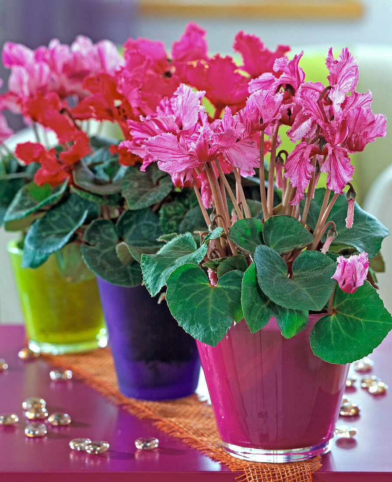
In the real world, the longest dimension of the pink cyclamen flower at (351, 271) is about three centimetres.
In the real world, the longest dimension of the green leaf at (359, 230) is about eight centimetres.
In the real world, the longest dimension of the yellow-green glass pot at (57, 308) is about seventeen centimetres.
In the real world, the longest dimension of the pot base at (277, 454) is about nine centimetres.
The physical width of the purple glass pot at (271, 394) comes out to thirteen centimetres.
